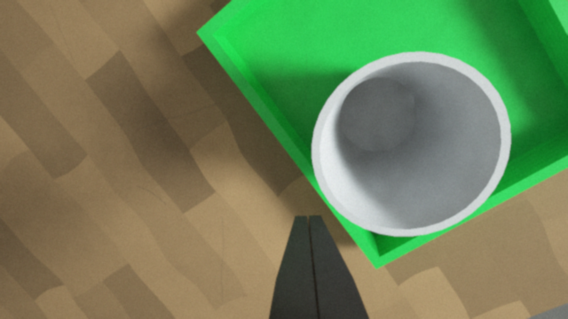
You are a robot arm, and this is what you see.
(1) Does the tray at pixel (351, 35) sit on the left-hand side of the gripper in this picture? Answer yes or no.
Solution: no
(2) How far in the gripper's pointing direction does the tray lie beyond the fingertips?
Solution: 8.7cm
